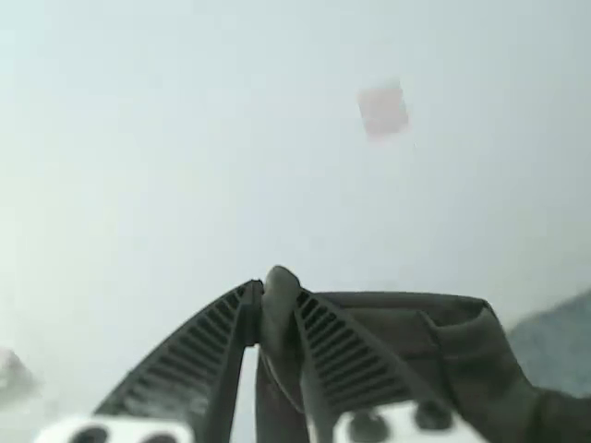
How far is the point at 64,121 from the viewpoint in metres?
0.496

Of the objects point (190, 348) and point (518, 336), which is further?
point (518, 336)

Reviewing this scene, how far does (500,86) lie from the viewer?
53.8cm

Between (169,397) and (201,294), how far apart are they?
1.650ft

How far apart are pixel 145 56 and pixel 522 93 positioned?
0.473 m

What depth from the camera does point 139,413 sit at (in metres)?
0.079

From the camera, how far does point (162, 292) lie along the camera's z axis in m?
0.564

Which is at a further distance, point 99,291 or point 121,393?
point 99,291

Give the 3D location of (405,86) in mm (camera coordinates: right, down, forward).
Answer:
(141, -173, 529)

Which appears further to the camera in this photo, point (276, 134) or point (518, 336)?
point (518, 336)

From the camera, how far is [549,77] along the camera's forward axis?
1.771 ft

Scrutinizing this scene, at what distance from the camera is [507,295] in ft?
2.039

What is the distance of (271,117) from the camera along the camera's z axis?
0.523m

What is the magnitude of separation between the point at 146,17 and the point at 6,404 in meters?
0.533

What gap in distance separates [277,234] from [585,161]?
43.6 cm

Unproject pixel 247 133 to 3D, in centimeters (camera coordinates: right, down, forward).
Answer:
(-6.0, -11.3, 52.4)

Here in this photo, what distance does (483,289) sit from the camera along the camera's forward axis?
0.615 meters
